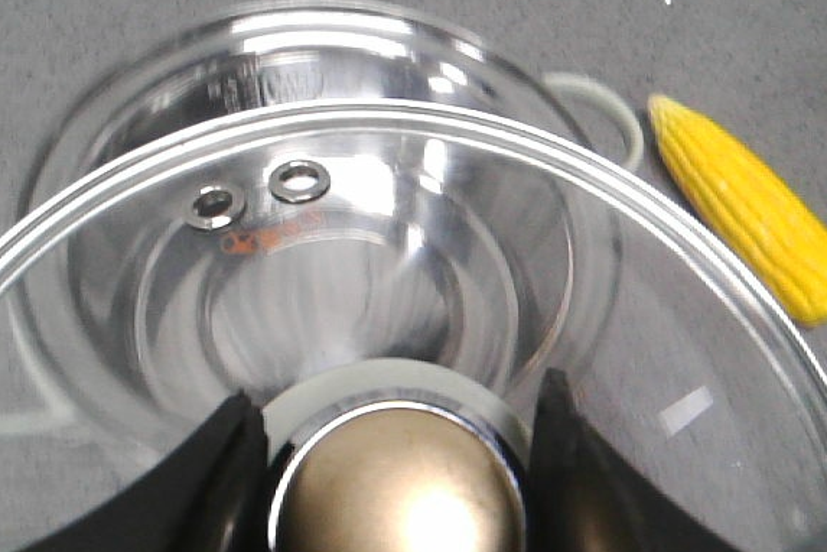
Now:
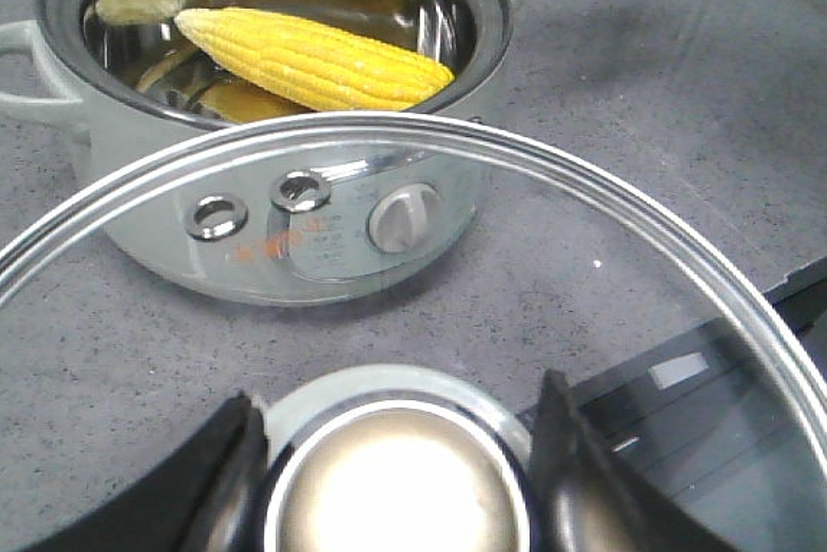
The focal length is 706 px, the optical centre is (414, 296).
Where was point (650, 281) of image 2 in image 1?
[747, 485]
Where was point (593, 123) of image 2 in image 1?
hidden
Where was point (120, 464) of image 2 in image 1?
out of view
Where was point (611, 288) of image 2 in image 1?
[701, 498]
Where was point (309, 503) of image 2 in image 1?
moved
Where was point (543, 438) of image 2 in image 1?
on the gripper
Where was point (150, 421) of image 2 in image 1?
out of view
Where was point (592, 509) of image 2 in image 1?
on the gripper
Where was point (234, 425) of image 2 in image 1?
on the gripper
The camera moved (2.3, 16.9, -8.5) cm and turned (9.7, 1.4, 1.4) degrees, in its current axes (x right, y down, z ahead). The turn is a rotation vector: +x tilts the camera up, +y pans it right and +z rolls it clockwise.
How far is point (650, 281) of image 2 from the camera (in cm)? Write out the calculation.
Match in image 1: (747, 485)
Lens distortion: small
Corrected for the turn = (747, 485) rotated by (-9.7, -1.4, -1.4) degrees = (752, 609)
Disparity in y = 609 − 281 = 328 px
Pixels from centre = 609 − 296 = 313 px
Depth = (focal length × move down − pixels from centre × move ahead) / disparity = (706 × 16.9 − 313 × (-8.5)) / 328 = (11931.4 − (-2660.5)) / 328 = 14591.9 / 328 = 44.5 cm
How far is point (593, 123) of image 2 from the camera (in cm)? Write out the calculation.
Match in image 1: hidden, so can't triangulate
Estimated depth ≈ 54.5 cm
